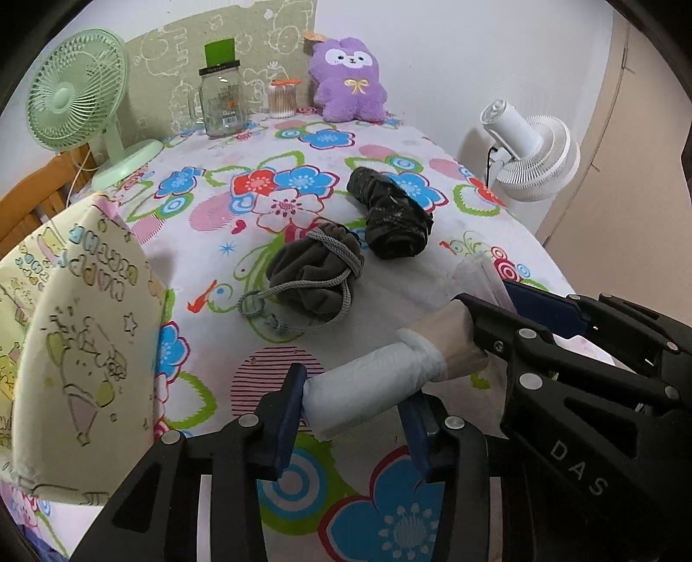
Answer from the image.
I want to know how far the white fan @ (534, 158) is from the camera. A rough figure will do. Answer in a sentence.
From the lens, the white fan @ (534, 158) is about 0.47 m away.
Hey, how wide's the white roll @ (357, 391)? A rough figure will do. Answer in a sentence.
To grasp the white roll @ (357, 391), the gripper must open about 0.02 m.
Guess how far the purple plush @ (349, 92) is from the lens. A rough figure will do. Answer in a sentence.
The purple plush @ (349, 92) has a depth from the camera of 0.36 m.
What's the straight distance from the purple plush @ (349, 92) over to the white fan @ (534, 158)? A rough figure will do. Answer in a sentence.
In the real scene, the purple plush @ (349, 92) and the white fan @ (534, 158) are separated by 0.48 m, point to point.
